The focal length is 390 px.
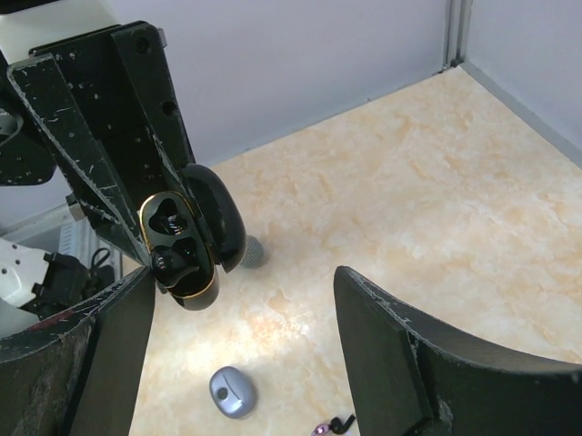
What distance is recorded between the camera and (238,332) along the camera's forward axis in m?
0.543

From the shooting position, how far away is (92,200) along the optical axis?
203 mm

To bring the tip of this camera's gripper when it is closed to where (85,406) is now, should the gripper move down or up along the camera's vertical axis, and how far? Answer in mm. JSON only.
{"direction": "down", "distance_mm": 19}

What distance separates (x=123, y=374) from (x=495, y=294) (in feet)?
1.633

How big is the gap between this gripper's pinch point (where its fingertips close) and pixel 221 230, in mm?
19

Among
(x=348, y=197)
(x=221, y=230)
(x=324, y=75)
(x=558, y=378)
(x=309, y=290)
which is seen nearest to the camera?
(x=558, y=378)

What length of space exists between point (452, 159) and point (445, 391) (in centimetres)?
62.8

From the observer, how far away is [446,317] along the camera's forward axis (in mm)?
498

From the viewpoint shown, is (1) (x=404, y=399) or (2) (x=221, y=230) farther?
(2) (x=221, y=230)

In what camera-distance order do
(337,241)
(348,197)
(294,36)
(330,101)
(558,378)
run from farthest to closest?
(330,101) → (294,36) → (348,197) → (337,241) → (558,378)

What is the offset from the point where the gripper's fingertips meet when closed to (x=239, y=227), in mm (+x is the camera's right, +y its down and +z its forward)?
(-3, -18, 3)

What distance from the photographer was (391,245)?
0.573 m

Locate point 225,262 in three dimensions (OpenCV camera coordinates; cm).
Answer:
(-2.6, 1.7, 15.0)

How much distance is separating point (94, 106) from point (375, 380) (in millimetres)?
184

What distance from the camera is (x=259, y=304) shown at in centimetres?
56.2

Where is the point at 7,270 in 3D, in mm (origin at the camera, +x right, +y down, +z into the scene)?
(-345, 64, 445)

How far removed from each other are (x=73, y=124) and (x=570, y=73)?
0.655 meters

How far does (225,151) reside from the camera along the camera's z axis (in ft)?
2.686

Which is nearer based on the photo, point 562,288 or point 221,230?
point 221,230

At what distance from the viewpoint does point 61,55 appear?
0.178 meters

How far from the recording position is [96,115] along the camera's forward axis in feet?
0.650

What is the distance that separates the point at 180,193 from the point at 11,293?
41.7cm

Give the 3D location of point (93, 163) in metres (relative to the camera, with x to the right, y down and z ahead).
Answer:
(-0.094, -0.026, 0.178)

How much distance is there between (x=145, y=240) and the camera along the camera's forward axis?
16.3 centimetres

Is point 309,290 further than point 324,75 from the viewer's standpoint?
No

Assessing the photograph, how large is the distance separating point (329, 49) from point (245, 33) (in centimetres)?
16.2

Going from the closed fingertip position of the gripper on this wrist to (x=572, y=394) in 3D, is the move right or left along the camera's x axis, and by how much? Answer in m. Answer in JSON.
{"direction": "right", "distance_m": 0.049}
